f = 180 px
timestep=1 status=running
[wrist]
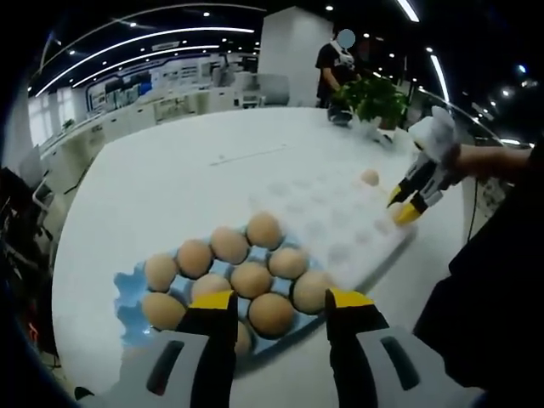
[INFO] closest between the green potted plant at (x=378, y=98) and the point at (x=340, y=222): The point at (x=340, y=222)
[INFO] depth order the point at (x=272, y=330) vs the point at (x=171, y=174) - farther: The point at (x=171, y=174)
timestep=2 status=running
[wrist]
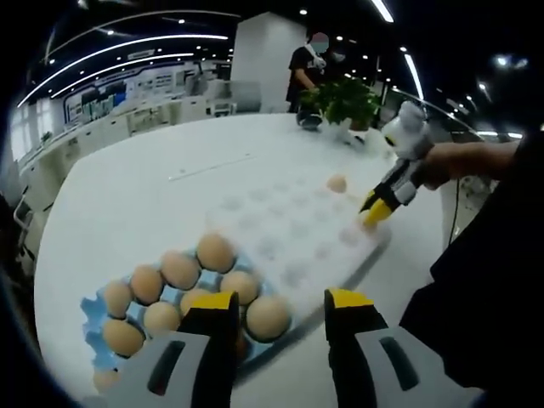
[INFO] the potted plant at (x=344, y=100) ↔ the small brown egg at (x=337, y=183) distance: 52.3 cm
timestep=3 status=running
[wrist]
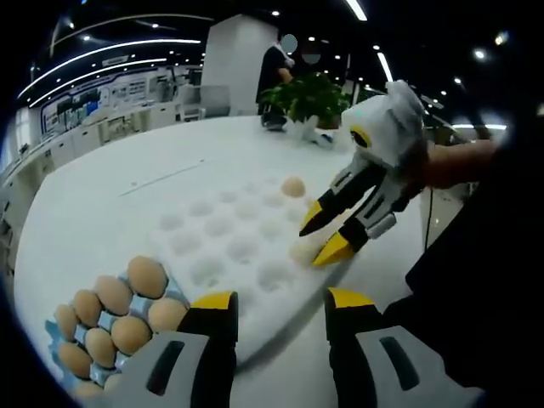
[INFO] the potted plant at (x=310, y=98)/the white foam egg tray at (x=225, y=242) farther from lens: The potted plant
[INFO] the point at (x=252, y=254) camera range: 20.9 cm
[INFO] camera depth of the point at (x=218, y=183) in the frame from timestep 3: 38.0 cm
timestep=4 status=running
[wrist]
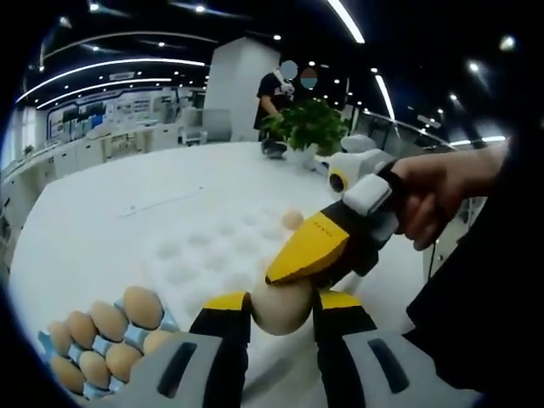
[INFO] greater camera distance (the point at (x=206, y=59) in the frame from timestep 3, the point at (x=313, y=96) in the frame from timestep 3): The point at (x=206, y=59) in the frame from timestep 3
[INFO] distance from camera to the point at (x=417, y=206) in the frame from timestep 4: 12.4 cm
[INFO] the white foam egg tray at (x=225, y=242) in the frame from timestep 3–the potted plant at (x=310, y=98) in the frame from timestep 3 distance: 67.4 cm
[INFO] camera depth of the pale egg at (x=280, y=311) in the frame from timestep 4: 8.5 cm
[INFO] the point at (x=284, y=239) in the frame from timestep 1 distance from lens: 22.7 cm
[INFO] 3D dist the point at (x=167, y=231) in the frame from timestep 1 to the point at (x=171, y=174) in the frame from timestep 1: 18.8 cm
